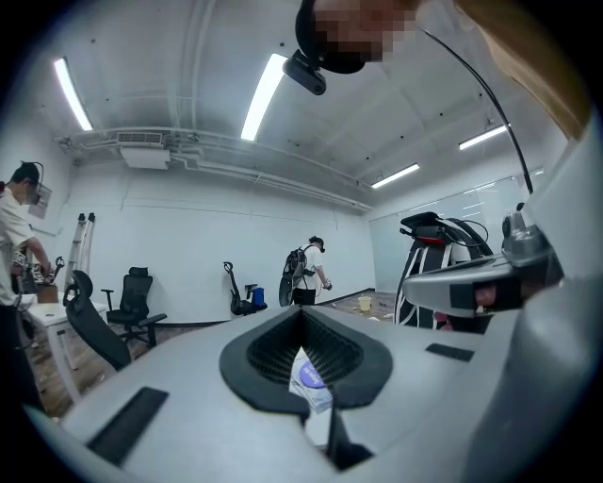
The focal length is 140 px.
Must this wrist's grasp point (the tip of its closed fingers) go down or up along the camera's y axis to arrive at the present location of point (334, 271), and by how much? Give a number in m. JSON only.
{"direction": "down", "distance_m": 0.830}

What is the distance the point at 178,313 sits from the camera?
5.646ft

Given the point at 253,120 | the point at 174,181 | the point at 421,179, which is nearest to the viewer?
the point at 253,120

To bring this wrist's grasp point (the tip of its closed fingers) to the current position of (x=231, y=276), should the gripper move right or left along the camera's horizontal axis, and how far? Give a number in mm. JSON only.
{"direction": "left", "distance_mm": 1103}

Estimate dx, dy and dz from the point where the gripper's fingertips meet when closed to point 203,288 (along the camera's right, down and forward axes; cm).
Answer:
(-162.3, 78.6, 193.7)

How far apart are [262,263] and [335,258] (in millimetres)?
2053

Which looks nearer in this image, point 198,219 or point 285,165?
point 198,219

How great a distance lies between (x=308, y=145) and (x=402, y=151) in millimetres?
2313

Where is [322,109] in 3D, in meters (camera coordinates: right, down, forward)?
(0.421, -2.376, 2.066)

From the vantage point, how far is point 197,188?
2247 millimetres

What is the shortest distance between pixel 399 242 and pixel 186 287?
5.130 m

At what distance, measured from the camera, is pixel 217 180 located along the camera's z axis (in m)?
2.480

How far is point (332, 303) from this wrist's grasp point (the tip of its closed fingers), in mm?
3726

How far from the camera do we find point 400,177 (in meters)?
3.606

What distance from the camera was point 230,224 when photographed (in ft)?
8.213

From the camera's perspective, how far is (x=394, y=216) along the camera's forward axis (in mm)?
3823

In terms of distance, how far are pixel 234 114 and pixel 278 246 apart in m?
2.634

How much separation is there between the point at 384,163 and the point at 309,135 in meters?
2.322

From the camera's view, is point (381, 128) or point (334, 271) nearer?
point (381, 128)

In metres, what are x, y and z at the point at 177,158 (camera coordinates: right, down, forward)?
(-1.987, -1.309, 1.685)

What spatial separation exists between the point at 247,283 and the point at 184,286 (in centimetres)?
109.9

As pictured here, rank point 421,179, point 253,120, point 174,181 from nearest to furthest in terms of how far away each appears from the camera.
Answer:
point 253,120 → point 174,181 → point 421,179

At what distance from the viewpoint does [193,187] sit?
2.205m

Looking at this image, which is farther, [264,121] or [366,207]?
[366,207]

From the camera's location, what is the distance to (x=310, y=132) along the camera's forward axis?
259.8 cm

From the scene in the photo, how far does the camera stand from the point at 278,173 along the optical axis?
10.319 ft

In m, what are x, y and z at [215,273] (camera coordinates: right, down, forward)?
(-1.463, 0.601, 2.201)
